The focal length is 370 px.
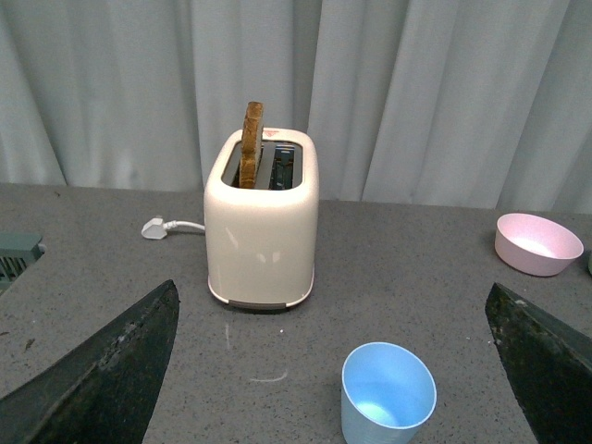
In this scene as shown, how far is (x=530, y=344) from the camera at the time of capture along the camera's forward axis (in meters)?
0.083

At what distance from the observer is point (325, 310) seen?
473 millimetres

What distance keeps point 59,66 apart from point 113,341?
2.300 feet

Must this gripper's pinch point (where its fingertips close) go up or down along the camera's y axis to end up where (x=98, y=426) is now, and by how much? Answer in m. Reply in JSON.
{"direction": "down", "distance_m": 0.017}

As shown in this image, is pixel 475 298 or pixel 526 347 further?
pixel 475 298

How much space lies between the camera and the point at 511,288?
0.528 m

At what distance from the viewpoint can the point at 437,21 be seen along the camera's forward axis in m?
0.539

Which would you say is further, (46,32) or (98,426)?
(46,32)

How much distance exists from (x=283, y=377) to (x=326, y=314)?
10.6cm

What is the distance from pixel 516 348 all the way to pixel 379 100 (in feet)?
1.957

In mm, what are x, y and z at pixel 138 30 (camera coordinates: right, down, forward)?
(-240, -301, 558)

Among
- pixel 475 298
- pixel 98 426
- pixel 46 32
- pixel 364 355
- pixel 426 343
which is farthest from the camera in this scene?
pixel 46 32

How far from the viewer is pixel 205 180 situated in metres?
0.705

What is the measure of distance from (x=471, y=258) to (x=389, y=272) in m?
0.146

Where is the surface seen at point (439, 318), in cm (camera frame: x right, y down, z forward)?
(18.5, 11.7, 47.2)

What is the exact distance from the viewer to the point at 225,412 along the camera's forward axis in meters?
0.356

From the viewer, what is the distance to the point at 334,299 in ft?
1.608

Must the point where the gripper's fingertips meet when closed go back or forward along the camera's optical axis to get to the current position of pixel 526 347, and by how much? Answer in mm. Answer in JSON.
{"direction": "back", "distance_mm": 17}

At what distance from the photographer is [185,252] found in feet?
1.820

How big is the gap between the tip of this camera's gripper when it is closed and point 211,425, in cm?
30.8

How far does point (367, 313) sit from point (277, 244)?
6.30 inches

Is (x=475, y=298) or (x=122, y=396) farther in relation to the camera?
(x=475, y=298)

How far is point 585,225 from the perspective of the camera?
68.7cm

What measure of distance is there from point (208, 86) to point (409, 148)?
0.359m

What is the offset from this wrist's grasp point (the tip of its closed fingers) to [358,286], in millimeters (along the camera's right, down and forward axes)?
(77, 63, 414)

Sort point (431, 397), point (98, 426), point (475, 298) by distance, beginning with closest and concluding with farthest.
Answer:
point (98, 426) → point (431, 397) → point (475, 298)

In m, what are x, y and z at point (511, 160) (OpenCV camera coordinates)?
(0.395, -0.123, 0.672)
